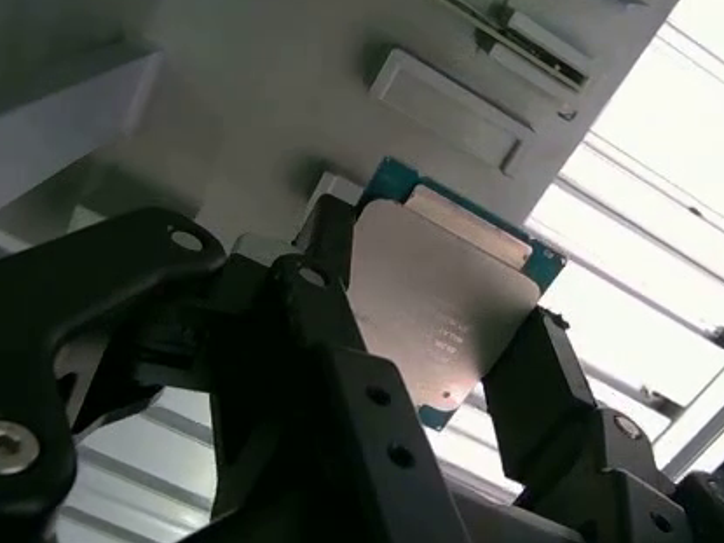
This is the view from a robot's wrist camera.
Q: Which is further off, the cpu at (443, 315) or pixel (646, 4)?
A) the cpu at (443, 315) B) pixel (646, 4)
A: B
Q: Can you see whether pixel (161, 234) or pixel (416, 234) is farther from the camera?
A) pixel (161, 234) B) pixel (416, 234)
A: B
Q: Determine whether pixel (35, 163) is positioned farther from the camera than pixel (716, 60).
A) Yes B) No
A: B
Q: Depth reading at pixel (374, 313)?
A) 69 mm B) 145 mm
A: B
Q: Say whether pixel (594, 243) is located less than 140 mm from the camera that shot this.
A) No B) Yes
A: A
